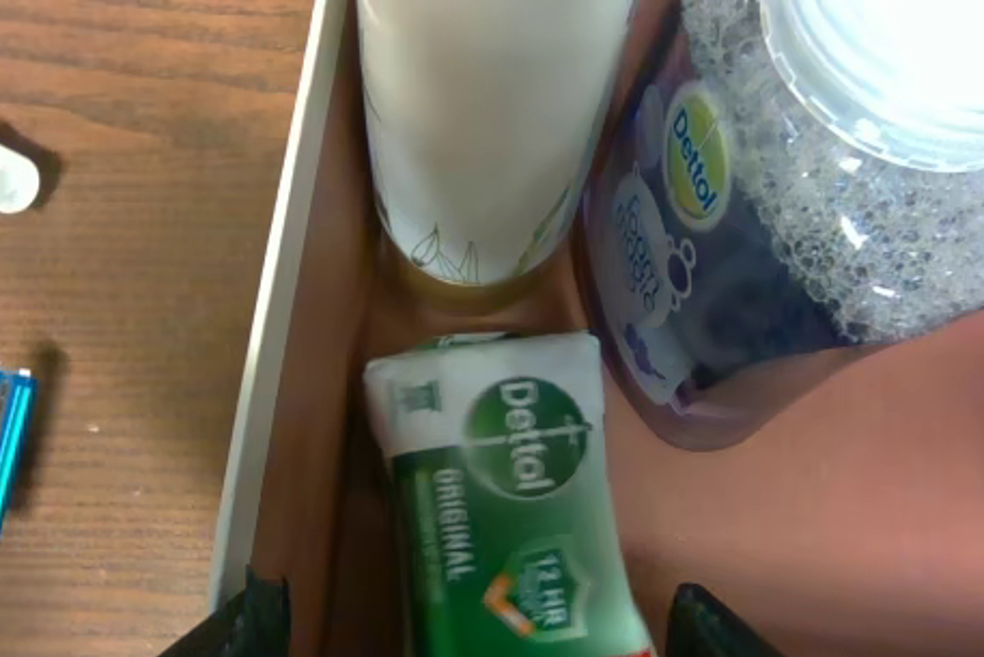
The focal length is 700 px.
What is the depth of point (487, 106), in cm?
10.0
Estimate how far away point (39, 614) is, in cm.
17.2
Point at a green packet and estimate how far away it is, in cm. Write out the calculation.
Pixel: (530, 642)
Edge pixels: (406, 554), (612, 517)
Span in the image = √((612 - 406)² + (554 - 517)²) = 209 px
Real span ≈ 4.6 cm
Depth = focal length · real span / span in the image = 700 · 4.6 / 209 = 15.4 cm
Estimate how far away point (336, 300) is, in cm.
13.6
